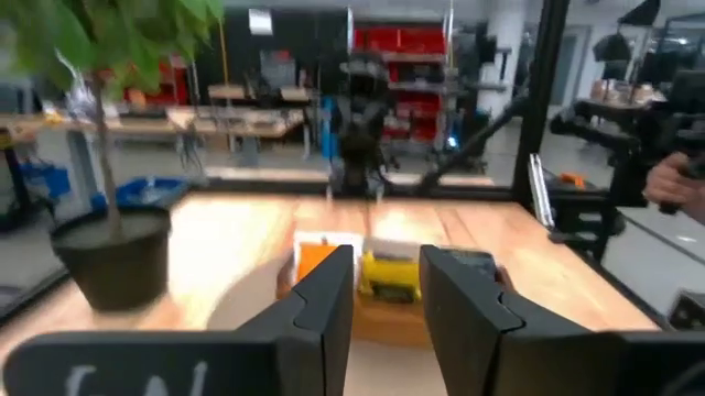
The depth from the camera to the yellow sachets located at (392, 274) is 0.365 metres.
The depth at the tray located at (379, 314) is 0.357 metres.
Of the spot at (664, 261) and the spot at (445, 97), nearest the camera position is the spot at (664, 261).
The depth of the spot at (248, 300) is 0.429 metres.
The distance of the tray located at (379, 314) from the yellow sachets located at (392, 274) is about 0.041 metres.
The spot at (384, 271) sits 0.369 metres from the camera.
